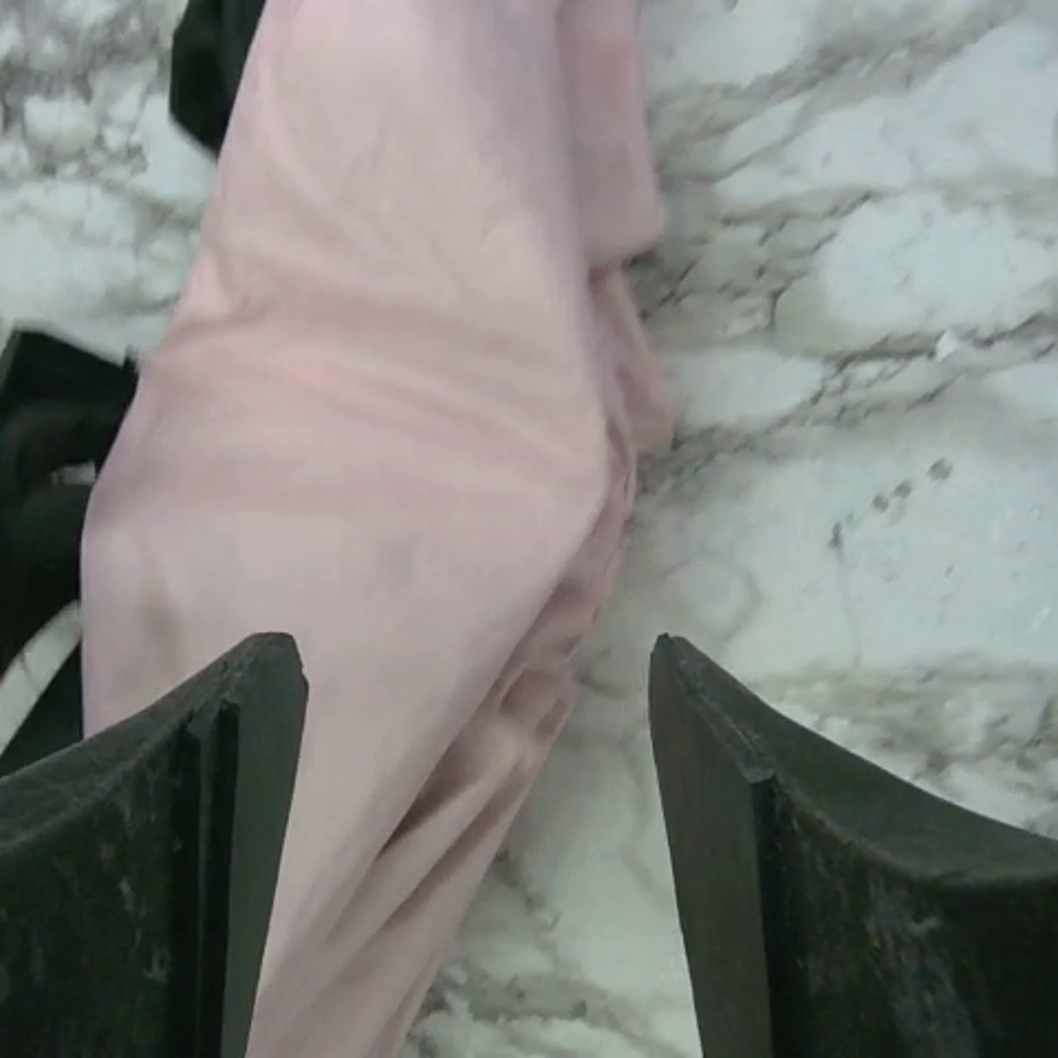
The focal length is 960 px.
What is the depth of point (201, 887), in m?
0.100
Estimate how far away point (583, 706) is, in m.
0.311
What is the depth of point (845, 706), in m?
0.288
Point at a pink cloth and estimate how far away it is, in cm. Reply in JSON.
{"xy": [366, 486], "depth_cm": 25.0}
